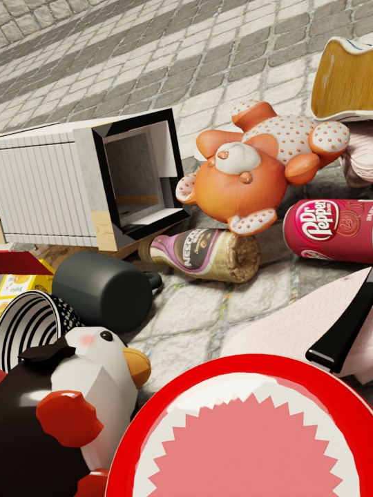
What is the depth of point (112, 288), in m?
0.702
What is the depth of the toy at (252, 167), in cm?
70.3
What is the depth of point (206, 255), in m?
0.715
